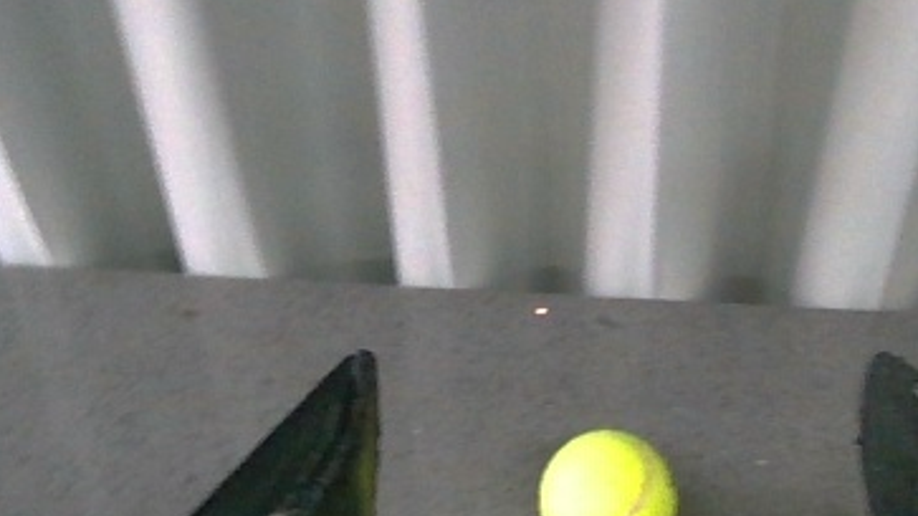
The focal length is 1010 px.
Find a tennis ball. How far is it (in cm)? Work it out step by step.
Pixel: (605, 484)
Endpoints: (539, 499), (676, 499)
Size in the image = 676 − 539 = 137 px
Real size ≈ 6.7 cm
Depth = focal length × real size ÷ size in the image = 1010 × 6.7 ÷ 137 = 49.4 cm
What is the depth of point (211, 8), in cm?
59.1
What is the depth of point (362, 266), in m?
0.71
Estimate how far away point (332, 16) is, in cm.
60.1
